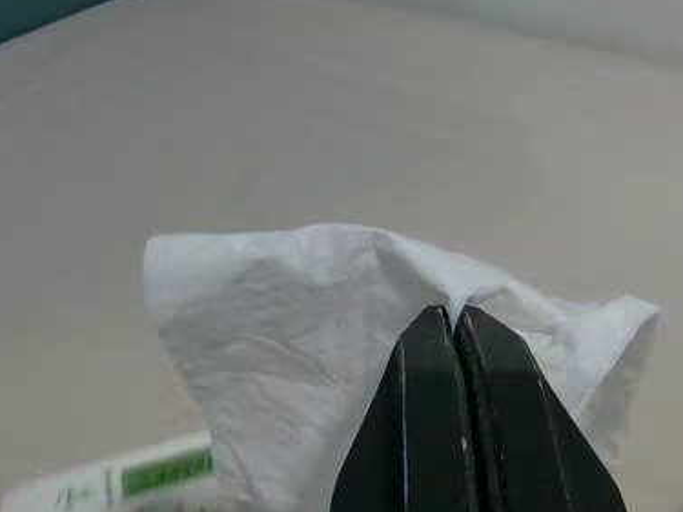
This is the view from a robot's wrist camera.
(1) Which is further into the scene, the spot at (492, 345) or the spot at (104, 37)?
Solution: the spot at (104, 37)
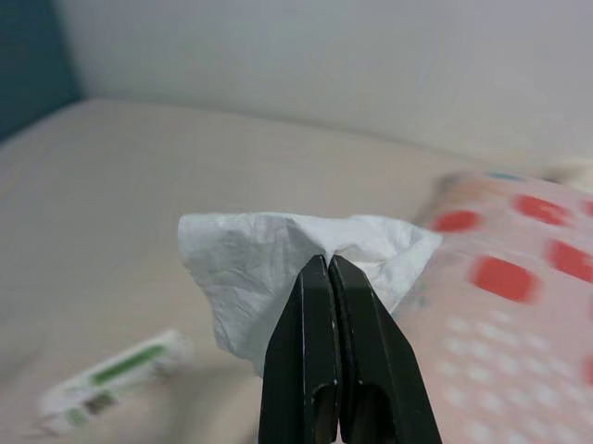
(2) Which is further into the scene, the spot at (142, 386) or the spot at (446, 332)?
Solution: the spot at (142, 386)
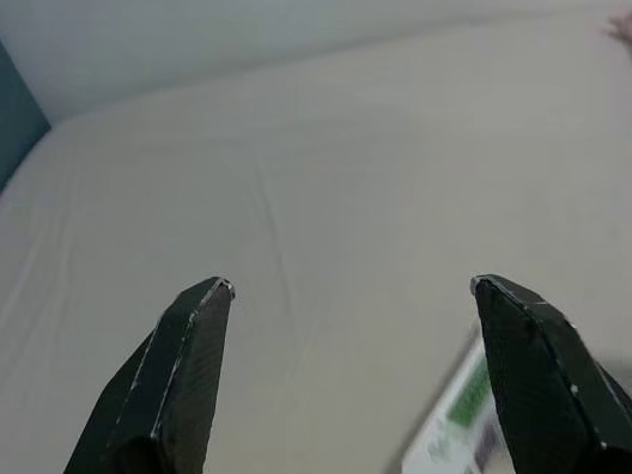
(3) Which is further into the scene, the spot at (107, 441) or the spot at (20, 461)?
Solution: the spot at (20, 461)
